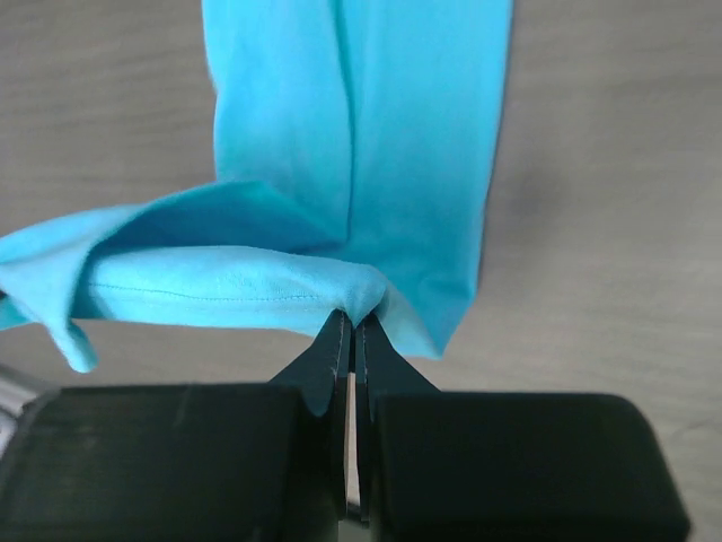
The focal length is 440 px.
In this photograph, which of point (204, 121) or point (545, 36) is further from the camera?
point (204, 121)

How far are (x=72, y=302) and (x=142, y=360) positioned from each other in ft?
0.828

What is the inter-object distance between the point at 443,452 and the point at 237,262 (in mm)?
138

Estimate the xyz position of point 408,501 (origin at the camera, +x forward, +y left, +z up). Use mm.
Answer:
(30, -3, -16)

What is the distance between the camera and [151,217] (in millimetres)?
204

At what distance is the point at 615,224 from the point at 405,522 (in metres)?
0.221

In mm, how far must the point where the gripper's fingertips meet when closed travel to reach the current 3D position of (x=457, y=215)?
120

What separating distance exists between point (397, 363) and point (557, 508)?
68 mm

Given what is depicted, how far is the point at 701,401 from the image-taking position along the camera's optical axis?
213 millimetres

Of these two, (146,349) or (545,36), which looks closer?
(545,36)

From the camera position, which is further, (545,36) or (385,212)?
(385,212)

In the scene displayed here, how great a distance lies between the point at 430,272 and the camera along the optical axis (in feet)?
0.842

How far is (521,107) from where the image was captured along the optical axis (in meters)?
0.218

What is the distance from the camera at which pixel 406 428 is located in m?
0.033

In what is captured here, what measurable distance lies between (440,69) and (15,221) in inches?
17.72

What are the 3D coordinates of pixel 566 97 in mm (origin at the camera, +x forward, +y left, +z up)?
(209, -97, 82)

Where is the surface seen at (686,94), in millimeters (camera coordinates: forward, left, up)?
(189, -140, 76)

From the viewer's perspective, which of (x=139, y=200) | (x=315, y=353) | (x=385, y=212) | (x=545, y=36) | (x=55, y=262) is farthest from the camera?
(x=139, y=200)

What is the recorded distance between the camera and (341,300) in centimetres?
13.7

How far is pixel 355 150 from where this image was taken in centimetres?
26.3

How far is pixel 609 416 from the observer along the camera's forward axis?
34mm

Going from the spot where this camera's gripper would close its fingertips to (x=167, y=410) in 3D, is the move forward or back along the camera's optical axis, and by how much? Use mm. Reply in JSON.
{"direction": "back", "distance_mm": 116}

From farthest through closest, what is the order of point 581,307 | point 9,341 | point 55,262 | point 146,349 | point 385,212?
point 9,341, point 146,349, point 385,212, point 581,307, point 55,262

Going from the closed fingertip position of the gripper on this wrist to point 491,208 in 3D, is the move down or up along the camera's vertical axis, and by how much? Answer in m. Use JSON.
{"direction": "up", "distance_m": 0.051}

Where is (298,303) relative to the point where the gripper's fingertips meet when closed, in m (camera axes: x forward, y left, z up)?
(0.001, 0.019, 0.007)

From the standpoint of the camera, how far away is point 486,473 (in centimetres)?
3.1

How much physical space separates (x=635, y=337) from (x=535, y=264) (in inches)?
2.35
